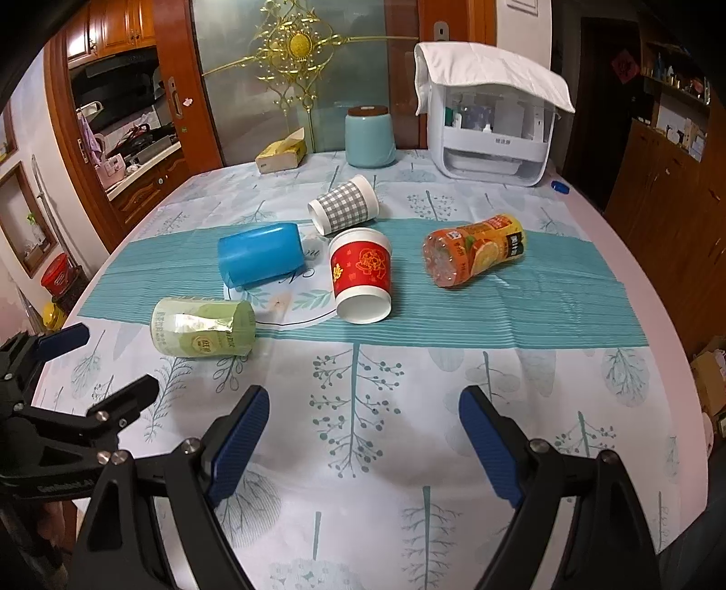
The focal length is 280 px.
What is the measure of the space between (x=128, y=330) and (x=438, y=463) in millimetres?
429

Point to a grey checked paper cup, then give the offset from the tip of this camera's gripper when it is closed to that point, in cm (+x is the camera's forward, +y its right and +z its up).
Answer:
(344, 211), offset (22.8, -2.8, 17.3)

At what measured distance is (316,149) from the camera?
68.7cm

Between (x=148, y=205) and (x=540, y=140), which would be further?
(x=148, y=205)

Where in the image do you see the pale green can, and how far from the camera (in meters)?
[203, 327], 0.226 meters

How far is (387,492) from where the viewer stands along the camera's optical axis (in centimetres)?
18.0

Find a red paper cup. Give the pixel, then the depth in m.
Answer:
(362,280), 0.249 m

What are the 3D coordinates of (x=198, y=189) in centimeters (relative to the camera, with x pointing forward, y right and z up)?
(59.3, -44.2, 32.8)

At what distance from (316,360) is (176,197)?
68.3 centimetres

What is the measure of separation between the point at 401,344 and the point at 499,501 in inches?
6.82

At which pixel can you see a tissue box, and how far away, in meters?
[282,154], 0.556 meters

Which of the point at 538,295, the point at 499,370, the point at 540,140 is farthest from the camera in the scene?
the point at 540,140

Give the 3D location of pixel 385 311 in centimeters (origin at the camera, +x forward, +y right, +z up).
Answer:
(27.0, 2.1, 0.1)

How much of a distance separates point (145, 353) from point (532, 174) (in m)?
0.763

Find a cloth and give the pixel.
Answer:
(495, 68)

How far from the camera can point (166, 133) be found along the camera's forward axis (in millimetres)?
1254

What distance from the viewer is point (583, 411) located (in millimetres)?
197

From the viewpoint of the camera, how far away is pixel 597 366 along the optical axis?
0.225 metres

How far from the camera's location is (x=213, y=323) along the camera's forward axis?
227mm

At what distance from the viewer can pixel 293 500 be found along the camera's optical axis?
176mm

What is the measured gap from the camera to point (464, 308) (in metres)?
0.290

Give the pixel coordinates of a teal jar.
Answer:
(370,137)

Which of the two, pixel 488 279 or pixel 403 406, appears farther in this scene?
pixel 488 279
